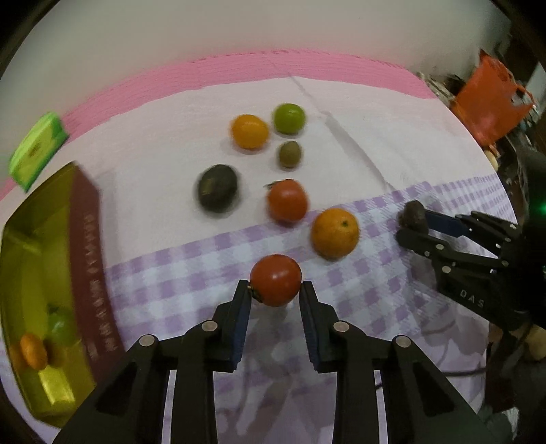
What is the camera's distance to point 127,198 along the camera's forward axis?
0.166 metres

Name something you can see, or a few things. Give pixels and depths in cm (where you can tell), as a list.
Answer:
- kiwi [289,153]: 17.6 cm
- green tissue pack [36,150]
- green fruit [288,118]: 19.0 cm
- dark fruit [217,188]: 14.7 cm
- orange plastic bag [488,102]
- yellow-orange fruit [249,132]: 17.7 cm

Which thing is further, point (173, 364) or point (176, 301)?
point (176, 301)

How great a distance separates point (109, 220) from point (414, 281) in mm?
291

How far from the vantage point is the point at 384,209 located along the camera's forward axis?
184 mm

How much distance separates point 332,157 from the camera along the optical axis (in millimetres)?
204

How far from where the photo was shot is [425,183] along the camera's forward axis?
0.684 ft

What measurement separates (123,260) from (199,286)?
74 millimetres

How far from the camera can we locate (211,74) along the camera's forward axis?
264 millimetres

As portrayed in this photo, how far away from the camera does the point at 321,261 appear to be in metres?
0.159

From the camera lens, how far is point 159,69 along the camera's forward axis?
0.278 m

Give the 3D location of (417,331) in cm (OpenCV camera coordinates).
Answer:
(12.8, 9.1, 13.9)

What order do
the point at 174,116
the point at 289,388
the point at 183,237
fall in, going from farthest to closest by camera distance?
the point at 174,116 → the point at 183,237 → the point at 289,388

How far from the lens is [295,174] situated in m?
0.191

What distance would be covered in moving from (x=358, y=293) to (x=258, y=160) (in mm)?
148

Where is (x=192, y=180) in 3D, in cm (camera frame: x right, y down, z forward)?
(-7.4, -4.5, 17.8)

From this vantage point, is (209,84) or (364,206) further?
(209,84)

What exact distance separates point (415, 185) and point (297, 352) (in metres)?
0.217
